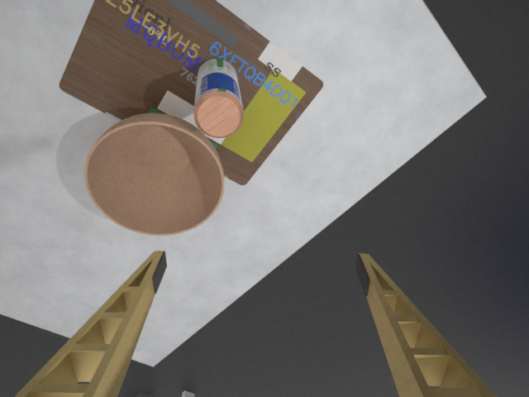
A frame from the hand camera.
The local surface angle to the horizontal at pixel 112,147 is 57°.
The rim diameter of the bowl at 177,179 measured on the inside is 6.6 inches.
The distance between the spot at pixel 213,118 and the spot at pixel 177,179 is 8.0 inches.
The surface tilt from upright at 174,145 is 90°.
